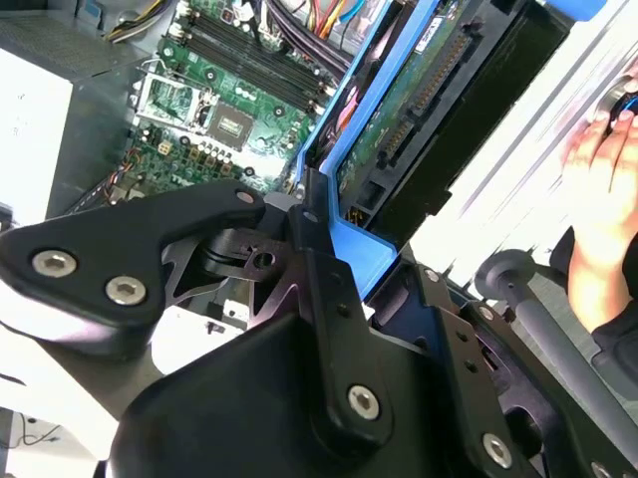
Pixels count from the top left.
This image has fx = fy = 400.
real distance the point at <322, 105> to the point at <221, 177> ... 5.5 inches
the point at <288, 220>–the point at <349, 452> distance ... 2.6 inches
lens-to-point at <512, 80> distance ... 4.2 inches
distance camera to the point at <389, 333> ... 4.8 inches
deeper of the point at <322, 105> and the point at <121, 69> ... the point at <322, 105>
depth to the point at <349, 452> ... 2.4 inches
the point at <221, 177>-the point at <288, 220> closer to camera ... the point at <288, 220>
